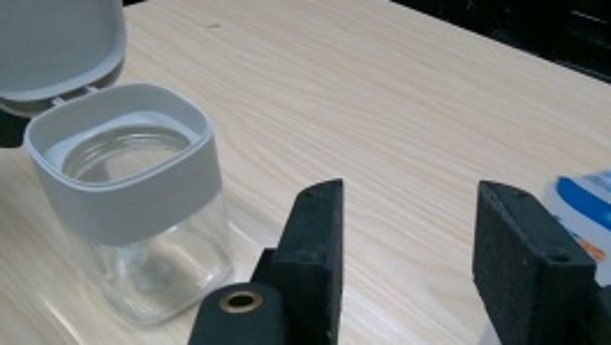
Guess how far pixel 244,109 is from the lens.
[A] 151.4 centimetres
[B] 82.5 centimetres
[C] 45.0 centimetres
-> [C]
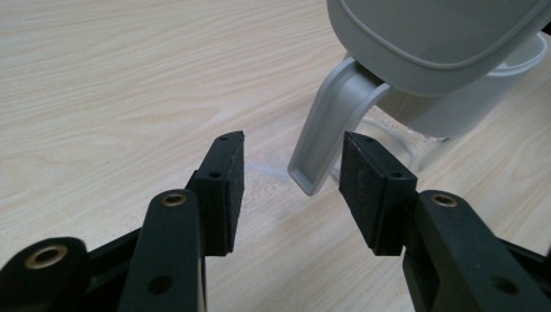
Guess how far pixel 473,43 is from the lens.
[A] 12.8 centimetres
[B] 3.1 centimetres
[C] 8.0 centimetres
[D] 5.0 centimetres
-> [C]
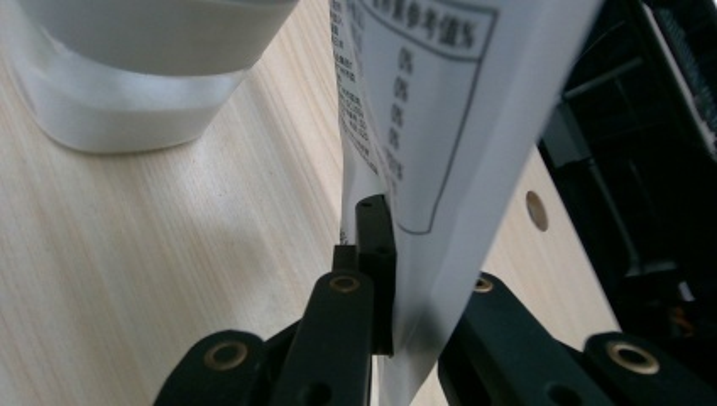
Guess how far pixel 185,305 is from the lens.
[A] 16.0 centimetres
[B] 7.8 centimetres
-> [A]
